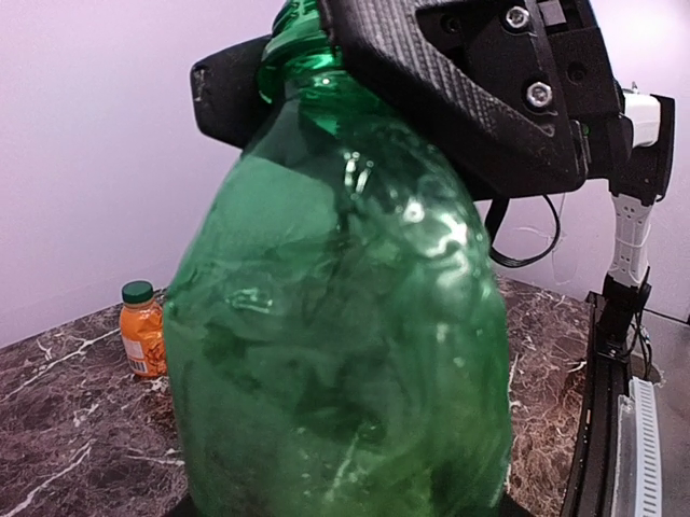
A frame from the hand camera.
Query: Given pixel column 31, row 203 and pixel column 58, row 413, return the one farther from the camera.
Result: Pixel column 31, row 203
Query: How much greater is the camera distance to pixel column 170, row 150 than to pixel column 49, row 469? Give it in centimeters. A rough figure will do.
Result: 37 centimeters
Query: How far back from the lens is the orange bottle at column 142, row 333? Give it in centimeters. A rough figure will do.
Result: 39 centimeters
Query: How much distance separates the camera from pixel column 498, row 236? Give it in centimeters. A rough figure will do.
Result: 87 centimeters
